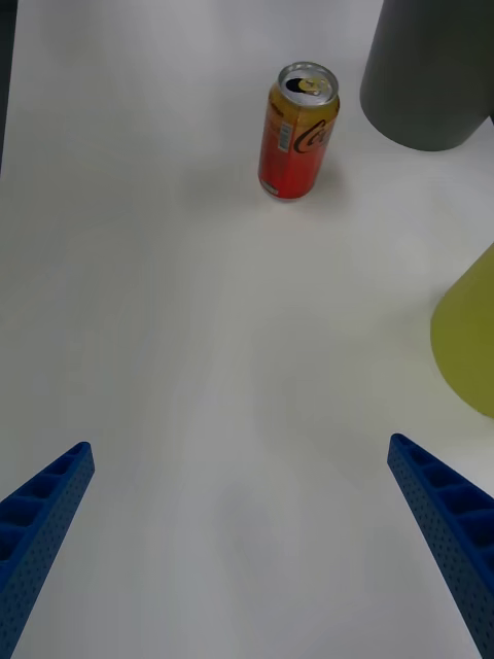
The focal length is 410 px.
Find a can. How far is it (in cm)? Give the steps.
Position in the image: (301, 113)
Edge pixels: (265, 120), (328, 141)
Span in pixels = sqrt((328 - 265)^2 + (141 - 120)^2) = 66 px
True span: about 6.1 cm
Distance = focal length * true span / span in pixels = 410 * 6.1 / 66 = 37.9 cm
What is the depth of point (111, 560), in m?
0.311
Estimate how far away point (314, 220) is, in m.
0.447
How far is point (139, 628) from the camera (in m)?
0.299
